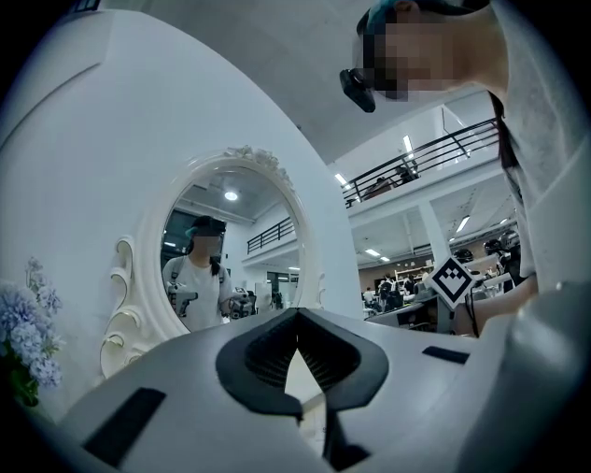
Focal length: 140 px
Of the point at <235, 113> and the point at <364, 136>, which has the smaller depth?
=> The point at <235, 113>, I think.
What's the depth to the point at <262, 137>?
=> 57.5 cm from the camera.
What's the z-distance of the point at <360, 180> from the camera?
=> It's roughly 358.4 cm from the lens.
